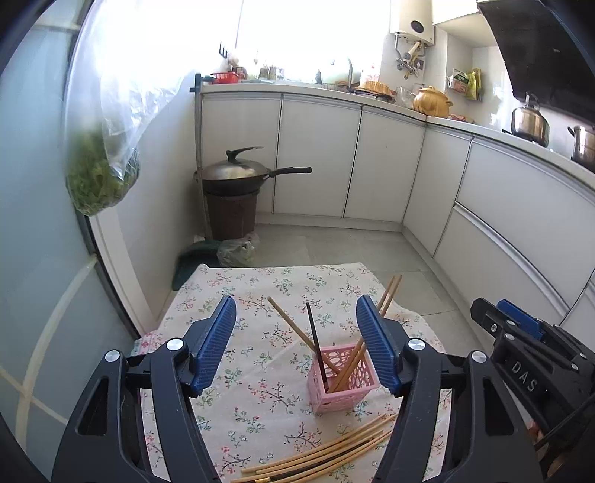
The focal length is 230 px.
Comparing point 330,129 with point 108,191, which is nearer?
point 108,191

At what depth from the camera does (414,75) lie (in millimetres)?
1259

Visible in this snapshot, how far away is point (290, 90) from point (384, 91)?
600 mm

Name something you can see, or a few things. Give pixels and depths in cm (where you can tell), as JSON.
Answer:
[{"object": "pink holder", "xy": [343, 379], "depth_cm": 28.4}, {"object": "dark chopstick", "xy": [315, 339], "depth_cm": 25.9}, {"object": "floral tablecloth", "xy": [238, 298]}]

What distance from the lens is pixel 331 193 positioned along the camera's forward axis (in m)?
1.227

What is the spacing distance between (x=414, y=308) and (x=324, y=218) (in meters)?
0.713

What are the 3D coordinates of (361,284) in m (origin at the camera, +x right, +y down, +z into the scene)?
(0.159, 0.103, 0.550)

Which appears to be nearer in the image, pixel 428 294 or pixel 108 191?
pixel 108 191

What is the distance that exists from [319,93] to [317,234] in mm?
764

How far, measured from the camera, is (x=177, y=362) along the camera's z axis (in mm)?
68

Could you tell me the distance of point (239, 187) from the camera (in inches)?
34.20

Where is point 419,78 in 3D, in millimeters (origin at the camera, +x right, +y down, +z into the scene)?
(966, -1304, 1268)

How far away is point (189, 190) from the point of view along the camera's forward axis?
0.959 metres

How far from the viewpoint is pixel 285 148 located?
1072 millimetres

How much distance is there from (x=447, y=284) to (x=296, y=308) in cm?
87.2

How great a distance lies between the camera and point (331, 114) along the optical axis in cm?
99.3

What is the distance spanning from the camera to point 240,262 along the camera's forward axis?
0.833 m
